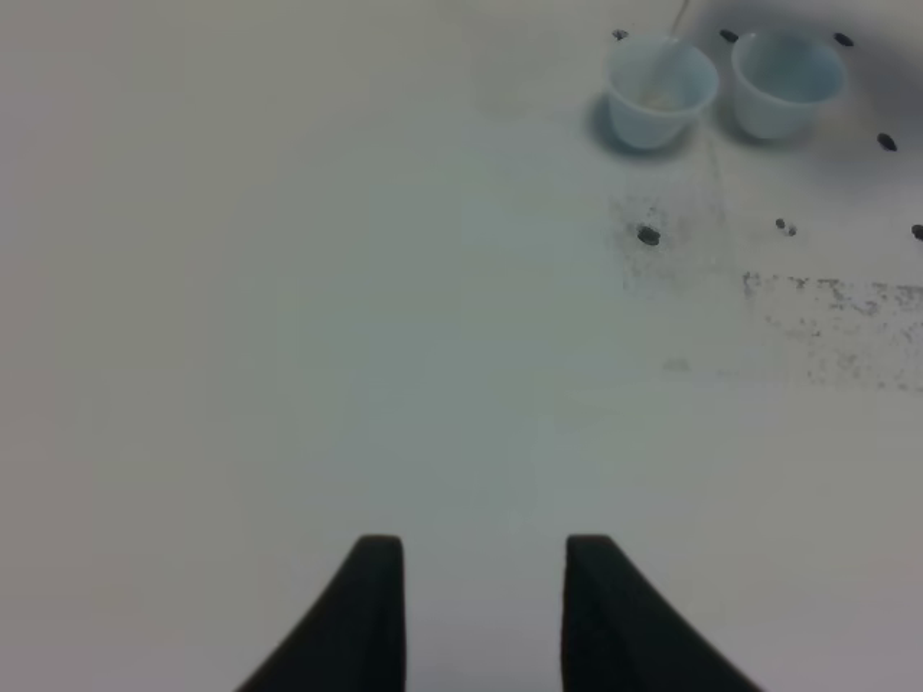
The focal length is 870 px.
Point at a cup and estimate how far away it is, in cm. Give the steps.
Location: (786, 72)
Opposite edges: (734, 84), (842, 84)
Span in pixels = 842 - 734 = 108 px
True span ≈ 5.4 cm
Distance = focal length × true span / span in pixels = 870 × 5.4 / 108 = 43.5 cm
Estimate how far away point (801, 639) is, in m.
0.346
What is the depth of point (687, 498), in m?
0.373
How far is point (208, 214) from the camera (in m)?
0.429
